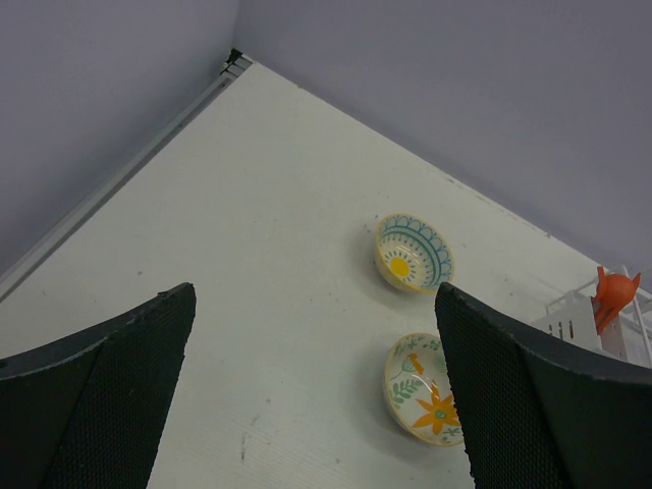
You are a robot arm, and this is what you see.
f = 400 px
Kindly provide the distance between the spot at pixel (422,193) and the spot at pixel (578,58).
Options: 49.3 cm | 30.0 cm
30.0 cm
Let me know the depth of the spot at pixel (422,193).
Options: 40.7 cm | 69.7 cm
69.7 cm
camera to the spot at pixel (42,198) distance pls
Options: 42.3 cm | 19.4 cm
42.3 cm
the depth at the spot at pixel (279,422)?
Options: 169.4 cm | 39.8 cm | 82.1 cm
39.8 cm
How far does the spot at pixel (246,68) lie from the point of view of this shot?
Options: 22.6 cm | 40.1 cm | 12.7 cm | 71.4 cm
71.4 cm
